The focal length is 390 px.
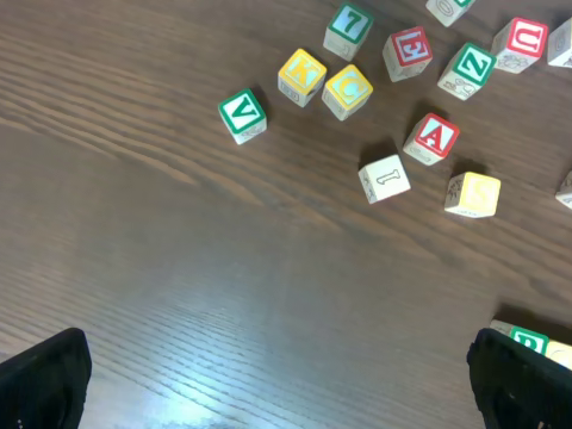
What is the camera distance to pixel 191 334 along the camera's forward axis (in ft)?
1.080

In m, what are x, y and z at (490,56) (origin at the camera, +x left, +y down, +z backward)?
(-0.170, -0.132, -0.325)

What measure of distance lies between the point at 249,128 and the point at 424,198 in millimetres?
164

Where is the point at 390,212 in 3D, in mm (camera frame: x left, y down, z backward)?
(-91, -2, -342)

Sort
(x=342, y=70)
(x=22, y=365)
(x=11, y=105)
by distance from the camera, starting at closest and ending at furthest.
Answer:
(x=22, y=365)
(x=342, y=70)
(x=11, y=105)

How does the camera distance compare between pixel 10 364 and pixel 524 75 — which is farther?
pixel 524 75

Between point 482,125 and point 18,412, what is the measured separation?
379 mm

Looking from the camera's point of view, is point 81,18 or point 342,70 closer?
point 342,70

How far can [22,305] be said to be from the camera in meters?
0.328

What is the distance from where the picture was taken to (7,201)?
33.5cm

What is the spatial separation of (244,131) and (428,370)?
0.254 m

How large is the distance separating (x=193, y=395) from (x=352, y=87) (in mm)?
290

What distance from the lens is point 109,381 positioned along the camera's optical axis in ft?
1.064

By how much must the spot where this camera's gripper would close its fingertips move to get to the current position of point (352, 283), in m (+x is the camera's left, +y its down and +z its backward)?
(-0.060, 0.025, -0.241)

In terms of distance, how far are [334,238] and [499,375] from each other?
0.834ft

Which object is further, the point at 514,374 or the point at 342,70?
the point at 342,70

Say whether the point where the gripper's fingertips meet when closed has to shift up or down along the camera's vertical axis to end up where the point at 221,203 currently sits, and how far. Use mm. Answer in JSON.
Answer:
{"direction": "up", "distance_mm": 44}

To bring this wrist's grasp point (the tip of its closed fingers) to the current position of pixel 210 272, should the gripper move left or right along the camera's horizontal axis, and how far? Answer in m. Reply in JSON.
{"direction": "left", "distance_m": 0.062}

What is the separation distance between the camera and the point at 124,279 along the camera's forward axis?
0.332m

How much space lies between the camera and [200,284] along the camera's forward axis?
1.092 feet

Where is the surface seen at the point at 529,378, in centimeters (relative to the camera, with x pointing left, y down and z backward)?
(-4.7, 3.2, -7.5)

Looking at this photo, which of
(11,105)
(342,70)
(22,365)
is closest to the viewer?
(22,365)

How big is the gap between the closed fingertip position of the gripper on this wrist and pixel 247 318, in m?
0.245

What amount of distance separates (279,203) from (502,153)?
204 mm

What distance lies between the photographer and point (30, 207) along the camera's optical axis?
0.335 metres

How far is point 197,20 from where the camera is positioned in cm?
35.4

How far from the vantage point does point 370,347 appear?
332 mm
